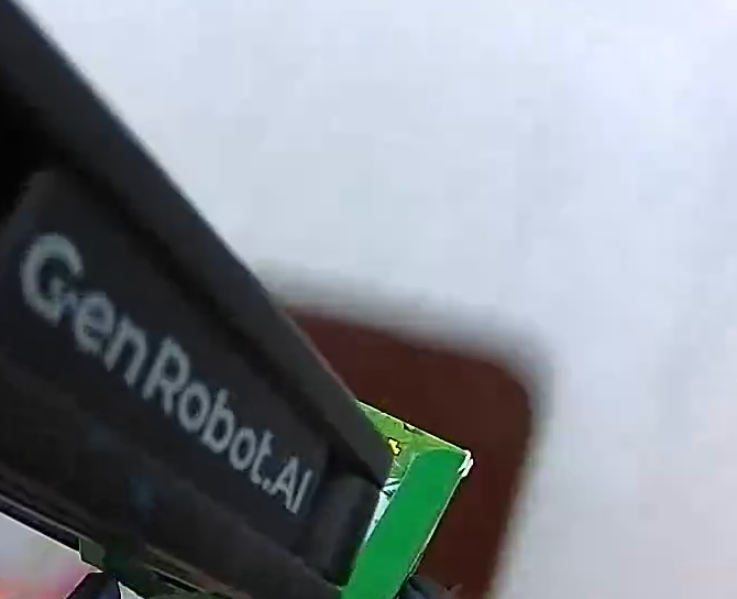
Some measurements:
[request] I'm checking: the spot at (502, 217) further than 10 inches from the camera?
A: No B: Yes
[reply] B: Yes
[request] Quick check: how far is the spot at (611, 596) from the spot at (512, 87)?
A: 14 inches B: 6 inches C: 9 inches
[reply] A: 14 inches
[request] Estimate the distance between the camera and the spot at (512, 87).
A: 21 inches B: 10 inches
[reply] A: 21 inches
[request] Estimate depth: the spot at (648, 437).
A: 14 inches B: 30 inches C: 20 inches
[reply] C: 20 inches
